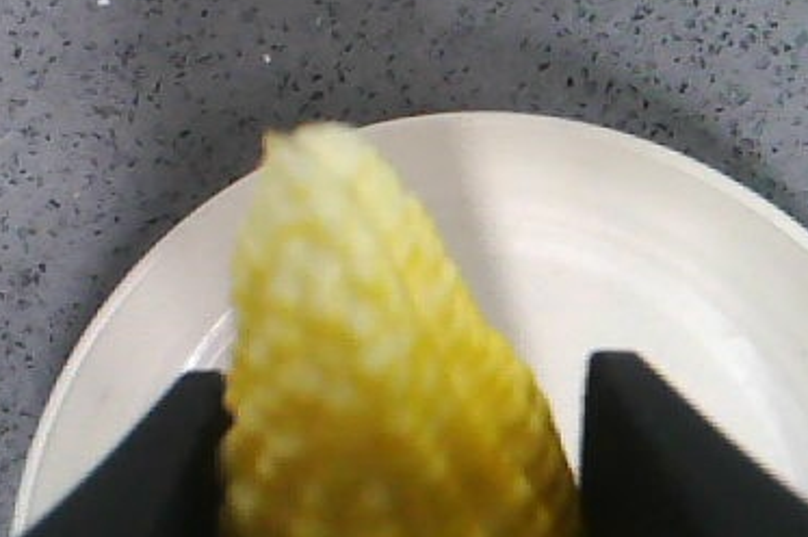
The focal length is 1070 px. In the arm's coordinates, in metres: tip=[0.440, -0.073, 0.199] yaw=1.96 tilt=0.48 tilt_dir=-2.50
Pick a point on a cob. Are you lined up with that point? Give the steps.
Cob: at (384, 423)
Spot straight below the gripper: (404, 429)
Gap right in the picture ≈ 0.001 m
Gap up in the picture ≈ 0.005 m
Picture right, in the arm's axes = (cos(yaw), sin(yaw)) = (cos(1.96), sin(1.96)) = (-0.379, 0.925)
Picture up, in the arm's axes = (-sin(yaw), cos(yaw)) = (-0.925, -0.379)
Move = gap right · picture right + gap up · picture up = 0.001 · (-0.379, 0.925) + 0.005 · (-0.925, -0.379) = (-0.005, -0.001) m
Target = tip + move = (0.440, -0.073) + (-0.005, -0.001) = (0.435, -0.074) m
Distance to move = √((-0.005)² + (-0.001)²) = 0.005 m
Lined up (within 0.02 m)? 0.005 < 0.02, so yes
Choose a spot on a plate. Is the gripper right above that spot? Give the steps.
Plate: at (709, 276)
Spot straight below the gripper: (404, 429)
Gap right in the picture ≈ 0.053 m
Gap up in the picture ≈ 0.015 m
Picture right, in the arm's axes = (cos(yaw), sin(yaw)) = (cos(1.96), sin(1.96)) = (-0.379, 0.925)
Picture up, in the arm's axes = (-sin(yaw), cos(yaw)) = (-0.925, -0.379)
Move = gap right · picture right + gap up · picture up = 0.053 · (-0.379, 0.925) + 0.015 · (-0.925, -0.379) = (-0.034, 0.043) m
Target = tip + move = (0.440, -0.073) + (-0.034, 0.043) = (0.406, -0.030) m
Distance to move = √((-0.034)² + 0.043²) = 0.055 m
Lined up (within 0.02 m)? 0.055 ≥ 0.02, so no
